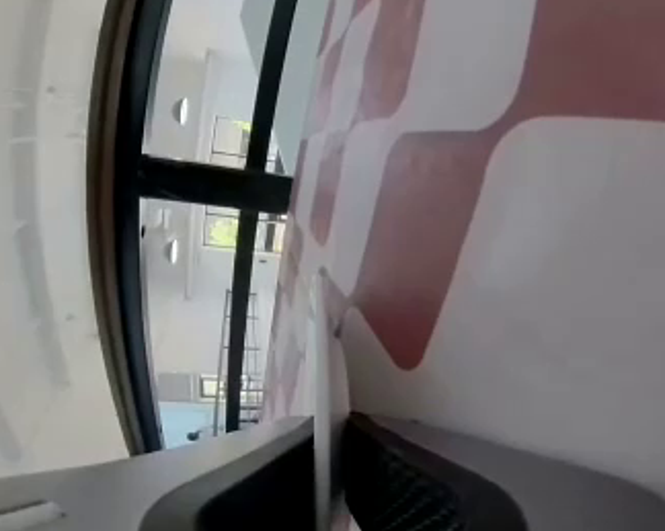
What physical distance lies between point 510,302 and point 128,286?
20.15 inches

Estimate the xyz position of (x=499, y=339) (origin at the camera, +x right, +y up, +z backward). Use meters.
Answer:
(0.041, -0.018, -0.069)

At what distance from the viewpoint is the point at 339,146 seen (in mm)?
202

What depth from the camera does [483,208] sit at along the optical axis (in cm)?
7.7

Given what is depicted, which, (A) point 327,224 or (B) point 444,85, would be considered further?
(A) point 327,224

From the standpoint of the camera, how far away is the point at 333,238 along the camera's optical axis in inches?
7.81

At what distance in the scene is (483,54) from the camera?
76 mm

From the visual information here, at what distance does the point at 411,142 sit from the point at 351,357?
10.6 cm

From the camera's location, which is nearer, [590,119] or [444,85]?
[590,119]

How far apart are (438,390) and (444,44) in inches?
4.70

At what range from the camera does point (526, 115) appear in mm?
63

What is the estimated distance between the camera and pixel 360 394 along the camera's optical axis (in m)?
0.14

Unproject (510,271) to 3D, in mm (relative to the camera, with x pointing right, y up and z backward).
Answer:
(42, -2, -68)

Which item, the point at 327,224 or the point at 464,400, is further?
the point at 327,224

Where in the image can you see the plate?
(325,406)

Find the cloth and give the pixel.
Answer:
[649,242]

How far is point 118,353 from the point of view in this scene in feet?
1.51

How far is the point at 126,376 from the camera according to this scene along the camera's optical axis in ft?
1.57

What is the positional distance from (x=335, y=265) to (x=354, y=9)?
0.20 m
